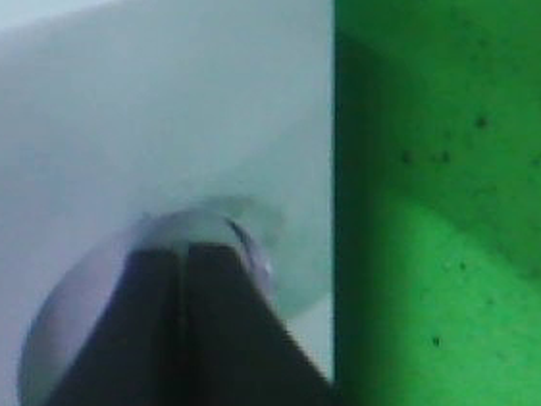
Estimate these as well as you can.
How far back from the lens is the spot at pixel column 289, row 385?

around 9.1 cm

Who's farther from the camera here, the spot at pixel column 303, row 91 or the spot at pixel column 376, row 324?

the spot at pixel column 376, row 324

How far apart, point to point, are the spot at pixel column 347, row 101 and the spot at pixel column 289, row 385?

around 6.7 cm

